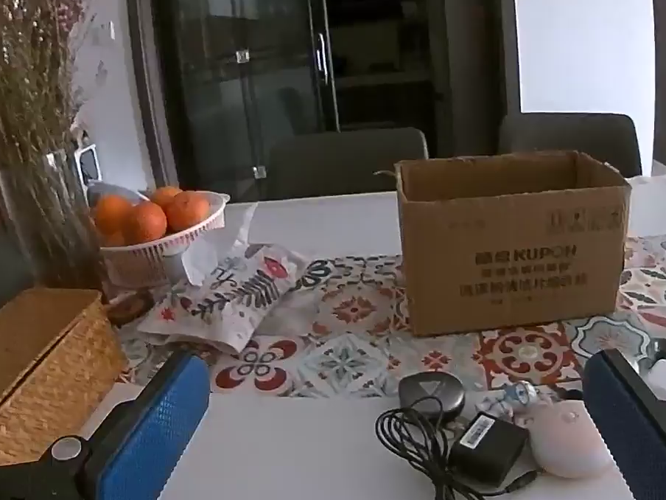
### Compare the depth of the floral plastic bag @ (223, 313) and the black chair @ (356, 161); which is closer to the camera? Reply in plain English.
Weighing the floral plastic bag @ (223, 313) against the black chair @ (356, 161) for camera distance, the nearer is the floral plastic bag.

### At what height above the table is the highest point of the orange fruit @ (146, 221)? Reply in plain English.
The top of the orange fruit @ (146, 221) is 11.4 cm above the table.

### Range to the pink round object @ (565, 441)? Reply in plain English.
The range from the camera to the pink round object @ (565, 441) is 28.1 cm.

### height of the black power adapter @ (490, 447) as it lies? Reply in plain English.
In this pose, the height of the black power adapter @ (490, 447) is 3.4 cm.

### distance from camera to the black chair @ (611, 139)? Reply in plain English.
The z-distance from the camera to the black chair @ (611, 139) is 104.0 cm.

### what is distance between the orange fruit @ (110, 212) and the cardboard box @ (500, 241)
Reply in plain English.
Measured point to point, the orange fruit @ (110, 212) and the cardboard box @ (500, 241) are 61.9 cm apart.

